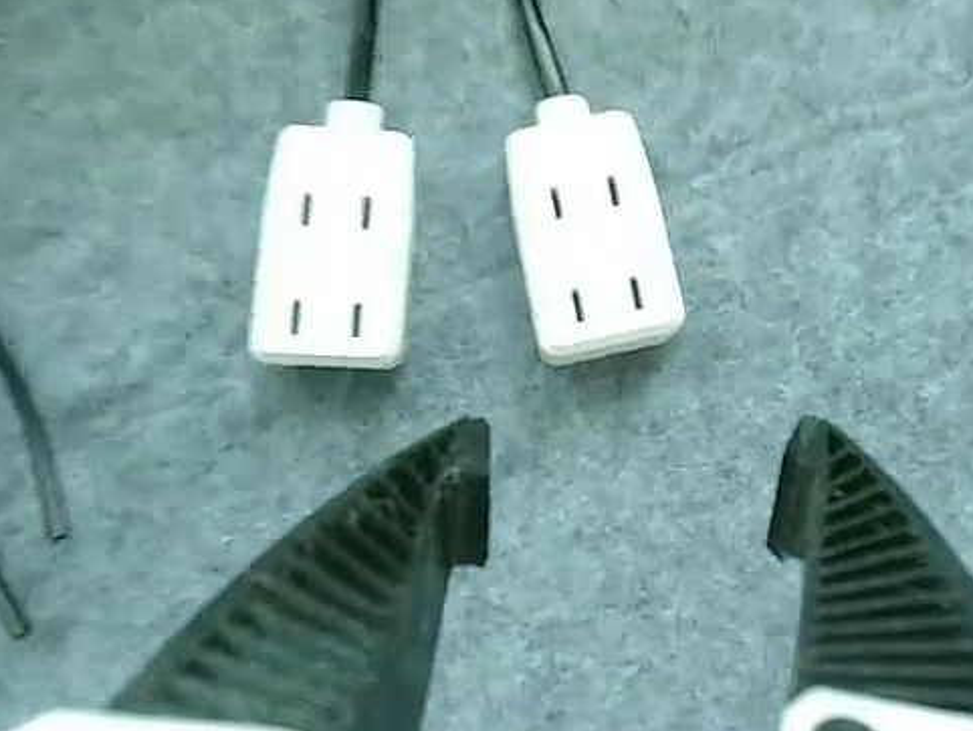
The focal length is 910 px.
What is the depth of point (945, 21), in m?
0.214
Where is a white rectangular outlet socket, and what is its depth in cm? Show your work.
Position in the image: (332, 245)
Opposite edges: (322, 367), (352, 102)
Span in pixels = √((352 - 322)² + (367 - 102)²) = 267 px
Real span ≈ 5.7 cm
Distance = focal length × real span / span in pixels = 910 × 5.7 / 267 = 19.4 cm
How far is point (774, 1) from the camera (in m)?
0.215
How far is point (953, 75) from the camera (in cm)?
21.3
